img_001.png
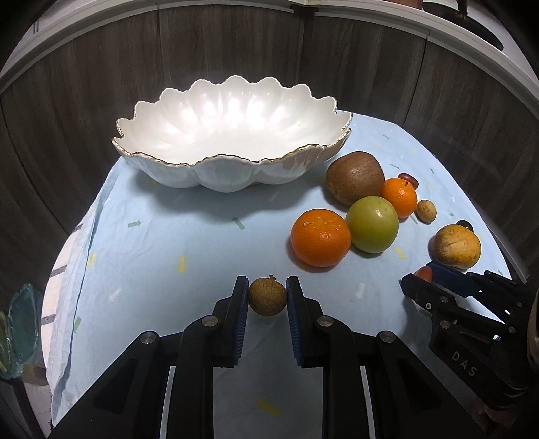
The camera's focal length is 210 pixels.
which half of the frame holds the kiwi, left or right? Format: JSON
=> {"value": "right"}
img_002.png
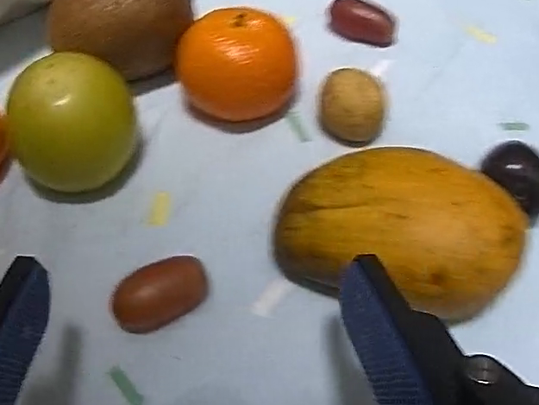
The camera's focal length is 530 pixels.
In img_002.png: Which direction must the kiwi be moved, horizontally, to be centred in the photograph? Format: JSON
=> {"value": "right"}
